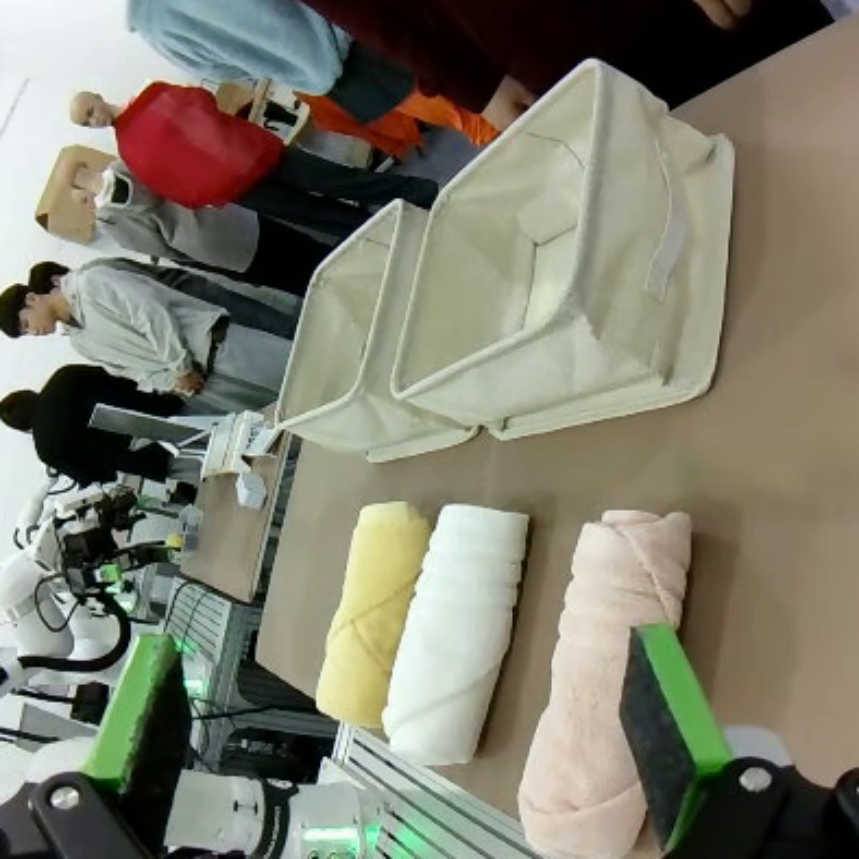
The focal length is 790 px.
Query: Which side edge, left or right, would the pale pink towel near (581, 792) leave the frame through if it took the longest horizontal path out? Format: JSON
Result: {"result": "left"}
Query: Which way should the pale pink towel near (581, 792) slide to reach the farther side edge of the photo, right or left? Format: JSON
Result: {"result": "left"}
